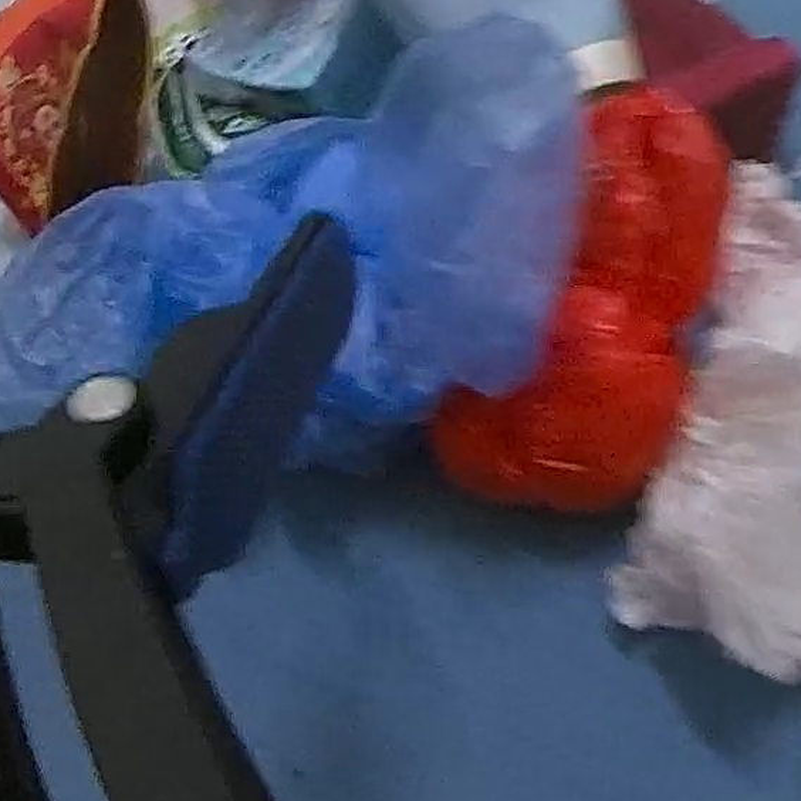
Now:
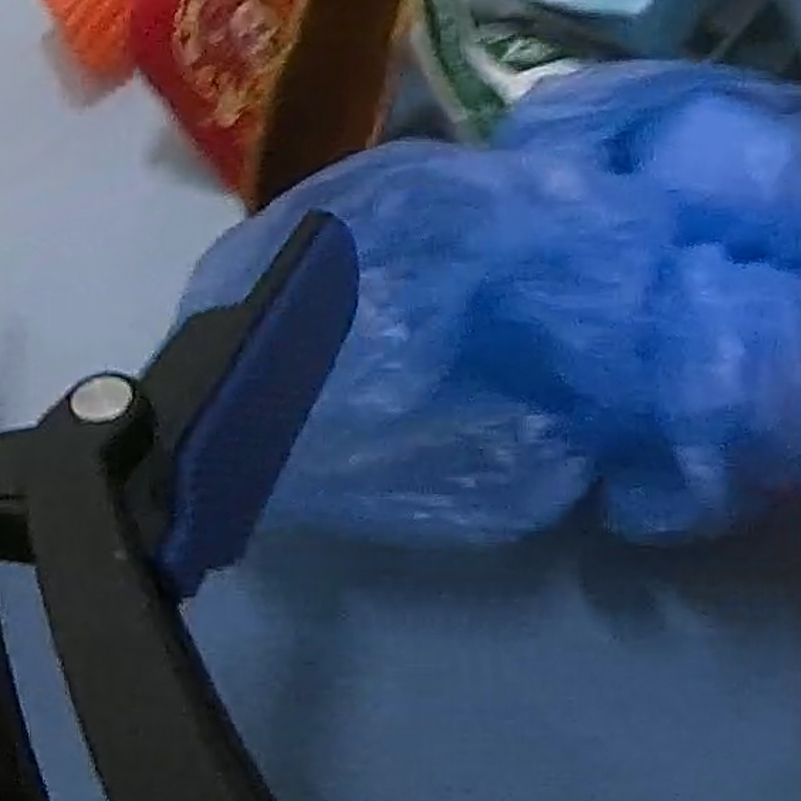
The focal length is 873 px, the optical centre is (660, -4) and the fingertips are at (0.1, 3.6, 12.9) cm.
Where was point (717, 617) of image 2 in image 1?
[381, 549]
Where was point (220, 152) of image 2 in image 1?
[33, 225]
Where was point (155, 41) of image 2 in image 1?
out of view
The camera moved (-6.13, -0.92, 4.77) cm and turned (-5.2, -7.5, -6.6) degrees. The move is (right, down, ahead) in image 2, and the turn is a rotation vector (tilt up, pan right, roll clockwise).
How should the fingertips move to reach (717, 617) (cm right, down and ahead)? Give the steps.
Same point in image 1: (381, 549)
Lens distortion: too large to triangulate
Estimated depth ≈ 12.3 cm
Right of the camera ≈ 1.0 cm
Down from the camera ≈ 10.8 cm
From the fingertips = (right, down, depth) - fingertips = (1.0, 10.8, 12.3) - (0.1, 3.6, 12.9) = (0.9, 7.2, -0.6) cm
If I closed now, would that point be between the fingertips? no
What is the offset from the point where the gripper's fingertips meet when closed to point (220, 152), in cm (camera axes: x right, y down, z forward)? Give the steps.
Same point in image 1: (33, 225)
Lens distortion: too large to triangulate
Estimated depth ≈ 20.0 cm
Right of the camera ≈ -11.2 cm
Down from the camera ≈ 4.0 cm
From the fingertips = (right, down, depth) - fingertips = (-11.2, 4.0, 20.0) - (0.1, 3.6, 12.9) = (-11.3, 0.4, 7.1) cm
If I closed now, would that point be between the fingertips? no
